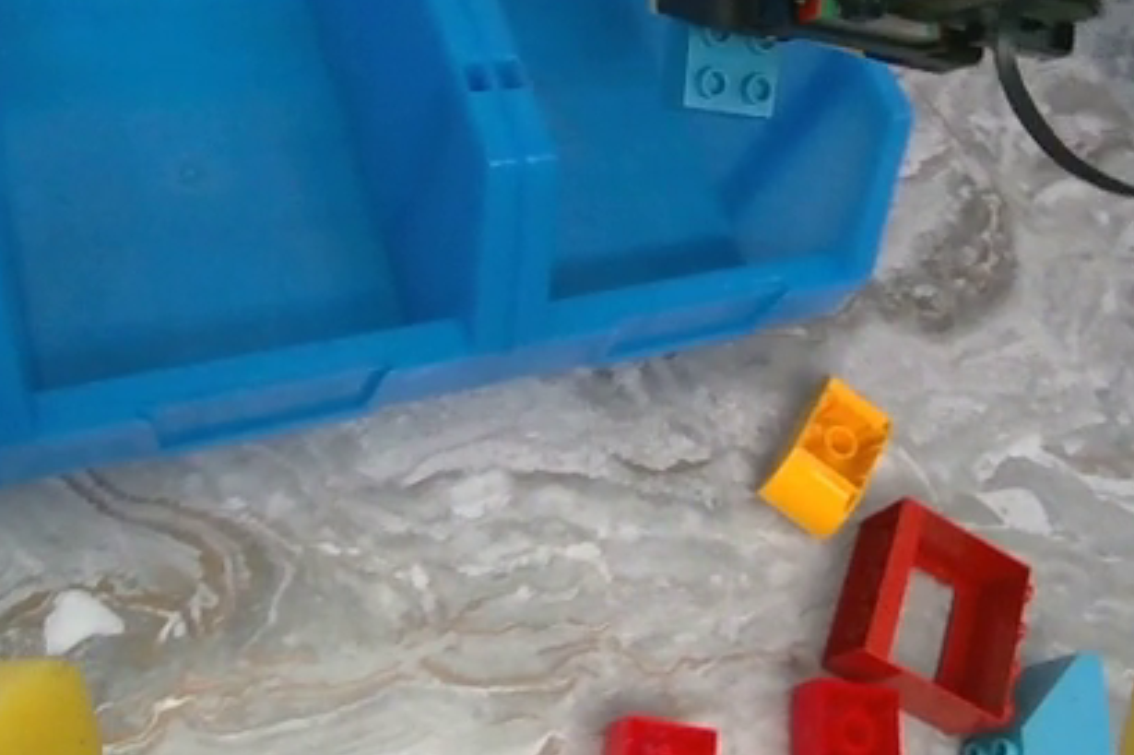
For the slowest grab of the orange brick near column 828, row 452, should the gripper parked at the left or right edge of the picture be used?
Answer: left
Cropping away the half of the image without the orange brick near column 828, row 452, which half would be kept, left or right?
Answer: right
